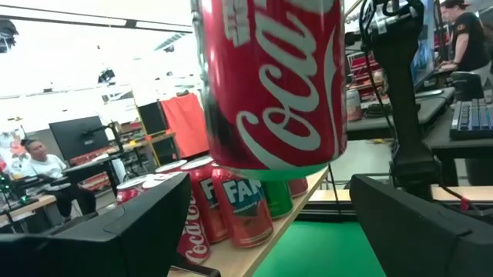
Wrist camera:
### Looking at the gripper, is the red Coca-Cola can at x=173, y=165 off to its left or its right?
Left.

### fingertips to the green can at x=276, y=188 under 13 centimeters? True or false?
False.

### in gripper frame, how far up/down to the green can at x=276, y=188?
14.4 centimeters down.

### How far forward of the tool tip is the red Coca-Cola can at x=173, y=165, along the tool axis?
Roughly 27.5 centimeters.

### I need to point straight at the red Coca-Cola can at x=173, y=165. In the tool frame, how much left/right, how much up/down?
13.5 centimeters left, then 12.4 centimeters down.

